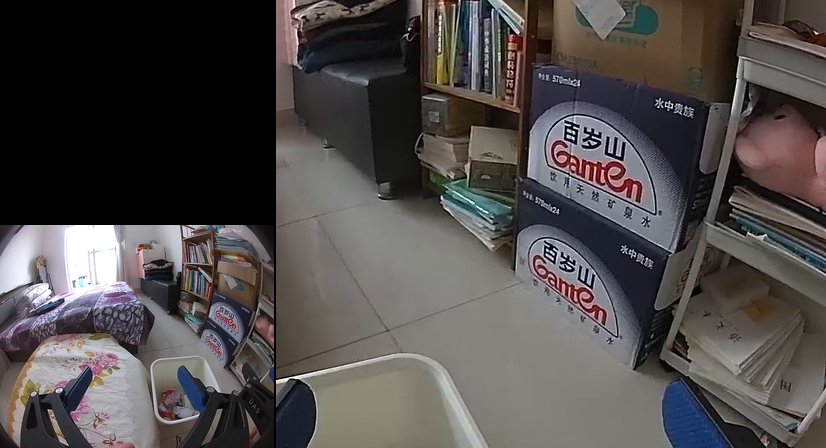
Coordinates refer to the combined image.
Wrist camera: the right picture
<question>What's farther from the viewpoint: the wooden bookshelf at (478, 6) or the spot at pixel (779, 164)?</question>
<answer>the wooden bookshelf at (478, 6)</answer>
<question>What's farther from the viewpoint: the spot at pixel (770, 96) or the spot at pixel (393, 159)?</question>
<answer>the spot at pixel (393, 159)</answer>
<question>What's farther from the viewpoint: the spot at pixel (288, 34) or the spot at pixel (754, 88)?</question>
<answer>the spot at pixel (288, 34)</answer>
<question>What's farther from the viewpoint: the spot at pixel (762, 156) or the spot at pixel (540, 135)?</question>
<answer>the spot at pixel (540, 135)</answer>
